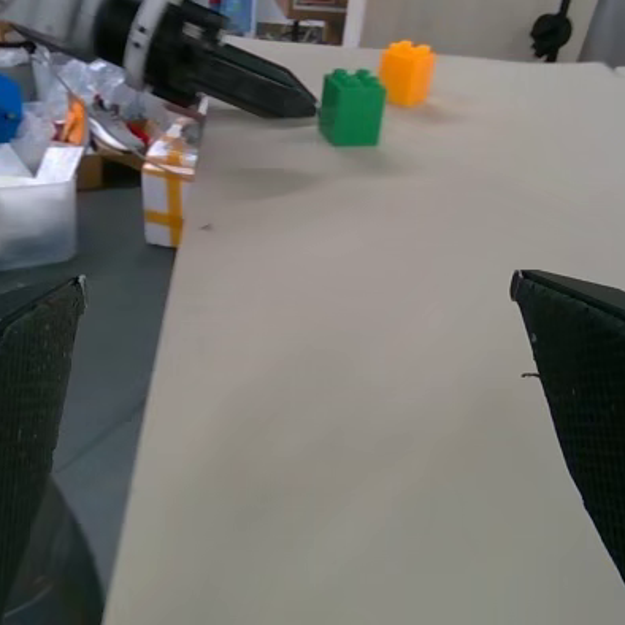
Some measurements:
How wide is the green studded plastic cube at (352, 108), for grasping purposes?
4.0 cm

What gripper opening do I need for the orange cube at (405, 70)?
3.9 cm

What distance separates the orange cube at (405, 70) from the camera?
47.7 cm

